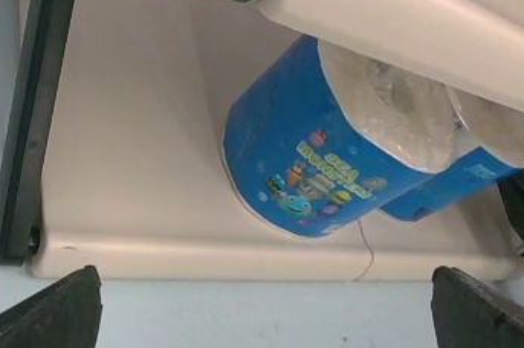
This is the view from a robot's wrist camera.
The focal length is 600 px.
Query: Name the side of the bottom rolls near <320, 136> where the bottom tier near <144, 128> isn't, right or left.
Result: right
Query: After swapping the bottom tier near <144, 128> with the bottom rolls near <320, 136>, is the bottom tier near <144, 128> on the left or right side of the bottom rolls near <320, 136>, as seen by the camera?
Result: right
